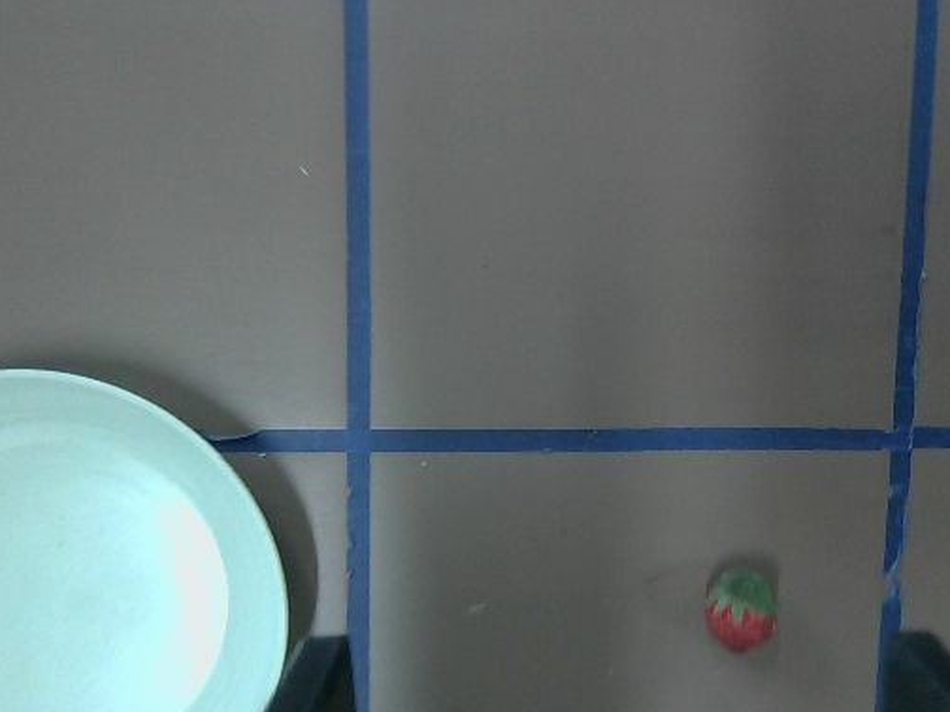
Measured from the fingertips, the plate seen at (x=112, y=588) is 29cm away.
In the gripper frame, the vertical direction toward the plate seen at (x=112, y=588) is down.
